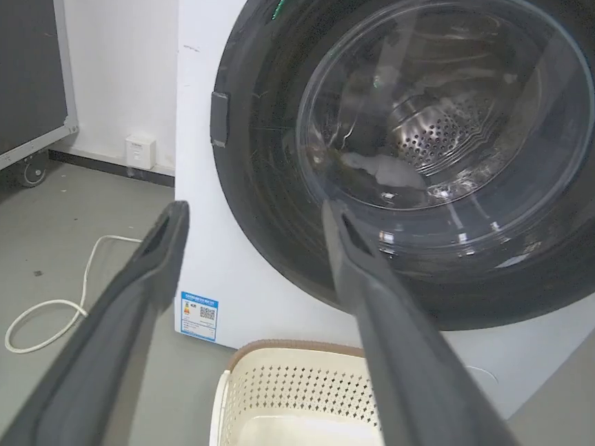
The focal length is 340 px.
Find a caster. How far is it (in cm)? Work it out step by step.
Pixel: (29, 171)
Endpoints: (15, 180), (48, 162)
Size in the image = √((48 − 15)² + (180 − 162)²) = 38 px
True size ≈ 11.5 cm
Distance from the camera = focal length × true size / size in the image = 340 × 11.5 / 38 = 102.9 cm
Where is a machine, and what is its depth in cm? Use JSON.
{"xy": [452, 89], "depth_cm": 37.3}
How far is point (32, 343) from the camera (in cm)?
61.8
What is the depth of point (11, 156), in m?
0.91
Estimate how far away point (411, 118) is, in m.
0.40
